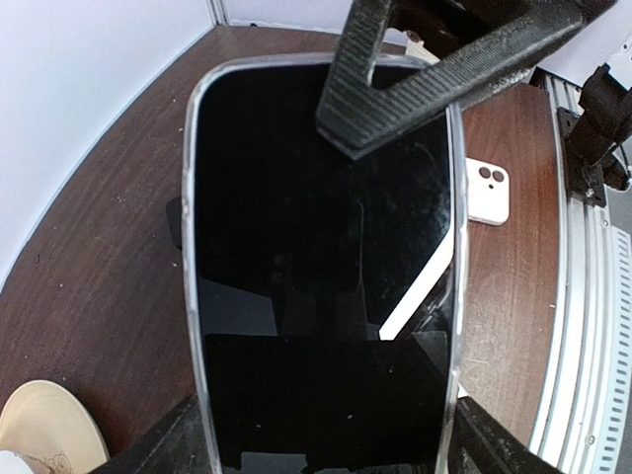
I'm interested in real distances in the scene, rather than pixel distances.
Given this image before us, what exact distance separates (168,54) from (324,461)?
0.728 metres

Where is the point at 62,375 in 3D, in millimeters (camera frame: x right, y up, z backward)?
(-307, -150, -286)

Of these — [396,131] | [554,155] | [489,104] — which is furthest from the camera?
[489,104]

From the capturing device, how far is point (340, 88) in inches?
2.89

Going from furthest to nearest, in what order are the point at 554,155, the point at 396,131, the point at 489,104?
the point at 489,104 > the point at 554,155 > the point at 396,131

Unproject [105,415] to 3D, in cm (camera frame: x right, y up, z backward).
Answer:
(-23.2, -17.7, -26.8)

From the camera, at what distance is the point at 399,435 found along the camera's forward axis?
0.087m

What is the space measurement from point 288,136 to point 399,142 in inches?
1.20

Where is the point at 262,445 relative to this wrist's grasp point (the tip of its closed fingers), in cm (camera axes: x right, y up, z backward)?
(-2.0, -0.7, 0.6)

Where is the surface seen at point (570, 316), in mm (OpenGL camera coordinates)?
(271, -76, -293)

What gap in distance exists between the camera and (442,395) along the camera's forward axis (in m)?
0.087

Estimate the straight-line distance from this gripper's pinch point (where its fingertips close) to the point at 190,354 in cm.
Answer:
25.2

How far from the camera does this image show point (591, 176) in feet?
1.175

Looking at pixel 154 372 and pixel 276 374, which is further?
pixel 154 372

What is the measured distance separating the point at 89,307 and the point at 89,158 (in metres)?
0.270

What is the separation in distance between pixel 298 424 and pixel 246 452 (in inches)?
0.79

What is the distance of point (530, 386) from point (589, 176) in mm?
305

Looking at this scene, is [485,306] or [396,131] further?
[485,306]

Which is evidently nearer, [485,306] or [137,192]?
[485,306]

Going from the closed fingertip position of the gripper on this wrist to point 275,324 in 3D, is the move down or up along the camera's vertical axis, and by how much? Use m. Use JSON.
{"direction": "up", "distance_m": 0.032}

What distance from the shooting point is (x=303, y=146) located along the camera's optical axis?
0.089 meters

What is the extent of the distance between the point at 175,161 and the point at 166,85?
0.706 ft

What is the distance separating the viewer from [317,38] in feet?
1.784

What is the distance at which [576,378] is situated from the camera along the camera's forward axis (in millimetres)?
262

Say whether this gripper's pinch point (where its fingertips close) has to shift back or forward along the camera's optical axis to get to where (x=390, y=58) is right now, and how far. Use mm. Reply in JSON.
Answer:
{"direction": "back", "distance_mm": 20}

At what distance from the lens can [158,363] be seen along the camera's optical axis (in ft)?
0.969

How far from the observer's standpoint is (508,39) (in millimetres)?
63
